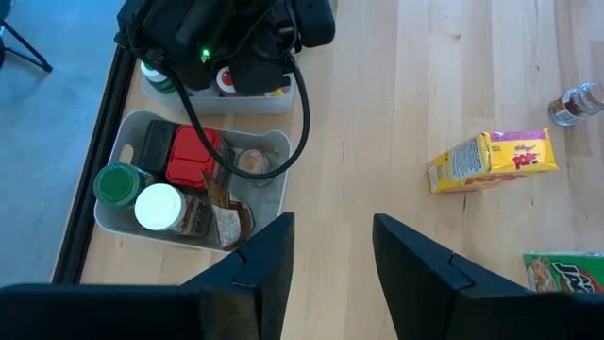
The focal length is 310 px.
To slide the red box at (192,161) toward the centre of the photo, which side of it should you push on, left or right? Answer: left
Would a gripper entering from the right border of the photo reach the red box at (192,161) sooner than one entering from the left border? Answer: no
